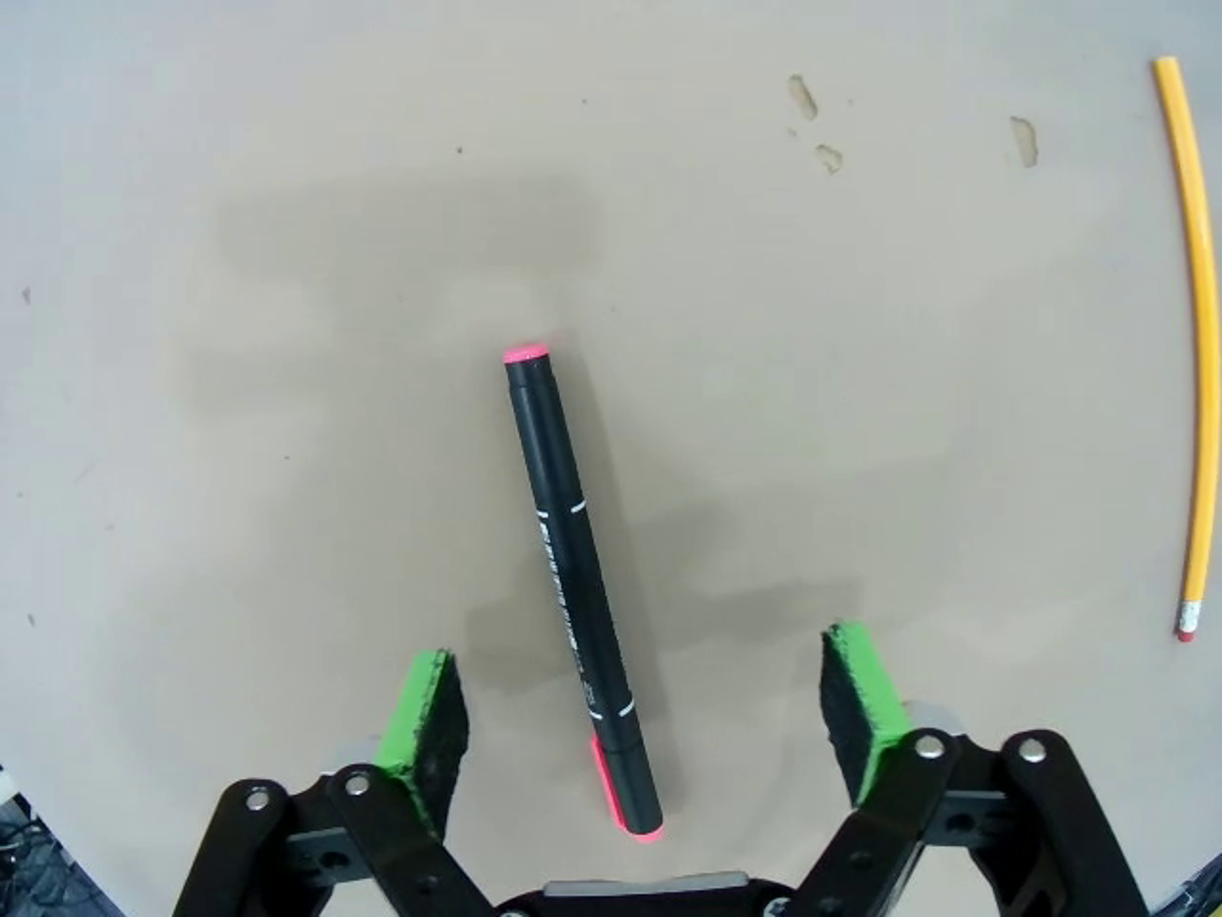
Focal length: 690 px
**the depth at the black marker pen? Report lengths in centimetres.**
14.1 cm or so.

